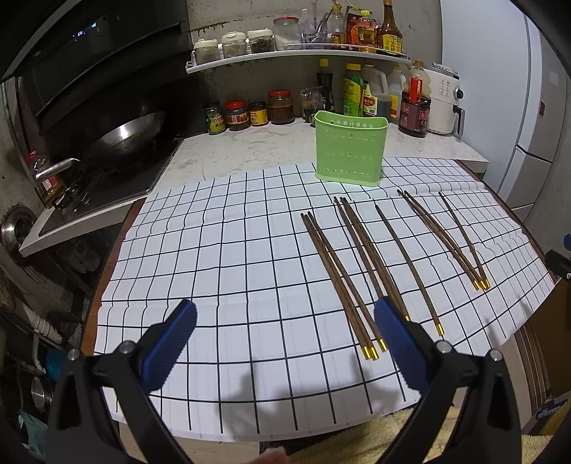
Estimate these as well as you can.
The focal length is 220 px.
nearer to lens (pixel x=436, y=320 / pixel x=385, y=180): pixel x=436, y=320
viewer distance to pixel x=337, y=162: 0.42 metres
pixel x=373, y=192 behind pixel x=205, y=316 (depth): 0.15 metres
